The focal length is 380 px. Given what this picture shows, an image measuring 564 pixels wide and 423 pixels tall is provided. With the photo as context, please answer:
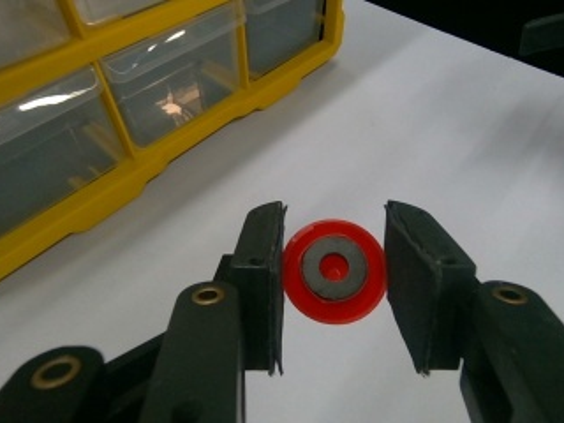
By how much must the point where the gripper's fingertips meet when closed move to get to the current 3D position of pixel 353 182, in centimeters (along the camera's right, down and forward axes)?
(4.6, -3.2, 20.2)

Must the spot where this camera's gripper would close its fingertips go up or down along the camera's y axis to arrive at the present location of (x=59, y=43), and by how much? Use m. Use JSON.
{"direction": "up", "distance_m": 0.100}

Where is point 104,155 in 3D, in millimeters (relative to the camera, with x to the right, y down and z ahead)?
(-126, -40, 276)

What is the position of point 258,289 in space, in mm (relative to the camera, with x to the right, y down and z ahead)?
(-4, 15, 73)

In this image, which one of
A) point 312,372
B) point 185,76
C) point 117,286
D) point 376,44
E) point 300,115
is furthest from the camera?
point 376,44

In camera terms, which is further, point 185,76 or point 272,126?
point 272,126

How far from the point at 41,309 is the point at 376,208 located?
0.791 feet

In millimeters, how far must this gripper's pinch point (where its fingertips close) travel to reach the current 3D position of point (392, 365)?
150

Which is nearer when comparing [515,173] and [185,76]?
[185,76]

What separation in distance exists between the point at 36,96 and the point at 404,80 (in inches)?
13.32

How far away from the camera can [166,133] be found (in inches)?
12.21

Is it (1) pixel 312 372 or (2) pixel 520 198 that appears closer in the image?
(1) pixel 312 372

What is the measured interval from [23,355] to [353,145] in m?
0.28

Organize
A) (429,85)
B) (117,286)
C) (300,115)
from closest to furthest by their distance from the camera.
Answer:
(117,286), (300,115), (429,85)

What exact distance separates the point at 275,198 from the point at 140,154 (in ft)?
0.36

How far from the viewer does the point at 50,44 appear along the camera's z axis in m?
0.21

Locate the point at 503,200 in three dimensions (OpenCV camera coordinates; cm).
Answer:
(18.1, -0.9, 30.5)

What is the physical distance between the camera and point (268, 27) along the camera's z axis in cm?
33.6

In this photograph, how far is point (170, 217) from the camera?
0.29 m

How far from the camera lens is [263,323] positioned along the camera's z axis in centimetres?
7.6

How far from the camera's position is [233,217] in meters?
0.29

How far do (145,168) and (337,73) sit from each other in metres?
0.23

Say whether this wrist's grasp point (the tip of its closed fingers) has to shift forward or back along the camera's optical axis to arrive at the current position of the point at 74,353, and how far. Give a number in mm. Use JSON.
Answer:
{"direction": "back", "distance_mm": 51}

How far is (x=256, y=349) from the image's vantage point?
0.08 metres

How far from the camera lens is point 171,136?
31.1 cm

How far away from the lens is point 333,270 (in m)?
0.09

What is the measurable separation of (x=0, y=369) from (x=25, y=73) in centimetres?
16.6
